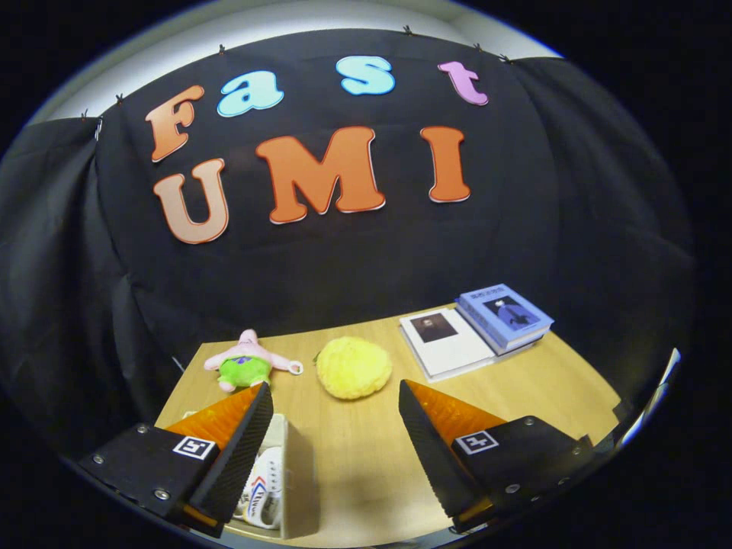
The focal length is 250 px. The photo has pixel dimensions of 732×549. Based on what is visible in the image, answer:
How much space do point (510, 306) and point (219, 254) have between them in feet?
2.917

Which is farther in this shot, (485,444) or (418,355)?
(418,355)

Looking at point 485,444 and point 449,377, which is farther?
point 449,377

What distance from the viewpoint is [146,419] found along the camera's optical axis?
1.767ft

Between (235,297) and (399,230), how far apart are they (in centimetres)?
60.6

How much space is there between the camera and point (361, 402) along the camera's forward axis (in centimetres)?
46.1

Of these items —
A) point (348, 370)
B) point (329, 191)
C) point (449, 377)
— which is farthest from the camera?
point (329, 191)

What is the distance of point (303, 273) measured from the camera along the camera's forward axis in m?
0.773

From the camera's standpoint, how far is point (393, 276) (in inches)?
31.99

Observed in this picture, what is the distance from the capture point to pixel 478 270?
846 millimetres

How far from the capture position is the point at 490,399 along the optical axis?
0.419m

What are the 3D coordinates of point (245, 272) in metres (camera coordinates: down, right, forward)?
(-0.010, -0.393, 0.750)

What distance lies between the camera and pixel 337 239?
0.748m

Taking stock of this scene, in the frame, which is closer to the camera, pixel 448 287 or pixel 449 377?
pixel 449 377

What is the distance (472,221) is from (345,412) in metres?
0.742

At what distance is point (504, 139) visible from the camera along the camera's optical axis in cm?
68.0

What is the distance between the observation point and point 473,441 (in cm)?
6.8

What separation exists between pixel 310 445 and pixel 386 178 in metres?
0.790

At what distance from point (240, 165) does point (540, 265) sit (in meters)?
1.187

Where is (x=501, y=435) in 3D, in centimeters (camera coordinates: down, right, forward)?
(7.1, 5.7, 6.8)

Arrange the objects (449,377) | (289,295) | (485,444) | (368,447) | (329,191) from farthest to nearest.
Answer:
(289,295) > (329,191) > (449,377) > (368,447) > (485,444)

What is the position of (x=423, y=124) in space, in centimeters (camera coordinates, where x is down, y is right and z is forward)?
(-53.9, 19.9, 64.1)

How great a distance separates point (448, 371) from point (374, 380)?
6.95 inches
